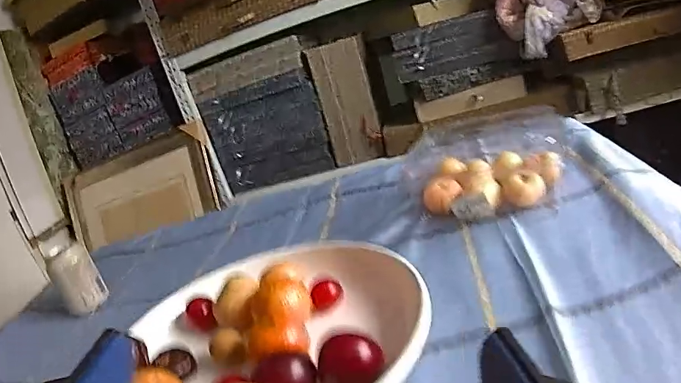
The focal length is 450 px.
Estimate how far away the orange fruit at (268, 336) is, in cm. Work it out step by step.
Real span ≈ 4.2 cm
Edge pixels: (246, 340), (307, 331)
Apparent span = √((307 - 246)² + (340 - 331)²) = 62 px
Depth = focal length · real span / apparent span = 450 · 4.2 / 62 = 30.5 cm
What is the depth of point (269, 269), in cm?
38.7
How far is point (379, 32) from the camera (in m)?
1.350
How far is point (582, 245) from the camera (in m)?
0.321
